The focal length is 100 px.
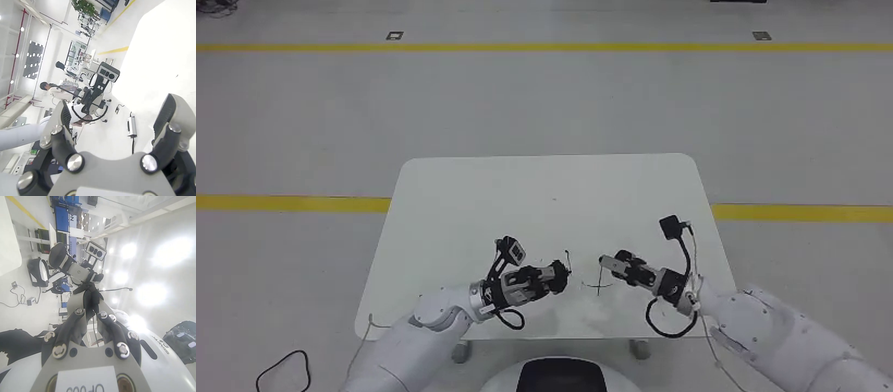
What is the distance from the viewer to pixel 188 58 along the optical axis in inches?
10.55

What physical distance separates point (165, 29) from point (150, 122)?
1.364 feet

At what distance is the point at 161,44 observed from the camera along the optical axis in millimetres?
388

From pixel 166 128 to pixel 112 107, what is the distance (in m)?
2.09

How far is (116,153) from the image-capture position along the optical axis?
1.62m

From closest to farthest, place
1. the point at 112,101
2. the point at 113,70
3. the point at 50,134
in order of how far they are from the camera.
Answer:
the point at 50,134 < the point at 113,70 < the point at 112,101

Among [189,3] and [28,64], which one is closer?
[189,3]

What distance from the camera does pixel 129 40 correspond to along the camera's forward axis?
214.4cm

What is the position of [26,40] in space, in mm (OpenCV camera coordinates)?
(-3940, -3261, 6164)

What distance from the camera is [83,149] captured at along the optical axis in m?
3.31

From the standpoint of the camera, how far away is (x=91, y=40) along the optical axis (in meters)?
5.89

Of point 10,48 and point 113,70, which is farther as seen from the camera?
point 10,48

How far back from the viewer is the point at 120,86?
64.5 centimetres

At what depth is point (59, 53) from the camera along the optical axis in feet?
20.82

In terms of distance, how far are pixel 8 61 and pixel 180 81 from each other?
778.8cm

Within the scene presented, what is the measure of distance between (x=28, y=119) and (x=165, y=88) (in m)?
7.39

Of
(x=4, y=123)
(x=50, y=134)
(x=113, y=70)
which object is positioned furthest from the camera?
(x=4, y=123)

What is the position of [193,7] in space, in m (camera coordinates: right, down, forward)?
(0.336, -0.320, 0.279)

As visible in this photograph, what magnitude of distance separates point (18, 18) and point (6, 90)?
12.849ft

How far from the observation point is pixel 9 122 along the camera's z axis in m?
5.67

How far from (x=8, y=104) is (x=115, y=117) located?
6932 millimetres

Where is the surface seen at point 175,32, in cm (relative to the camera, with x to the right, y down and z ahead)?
(30.6, -25.7, 32.9)

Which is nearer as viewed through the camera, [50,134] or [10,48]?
[50,134]
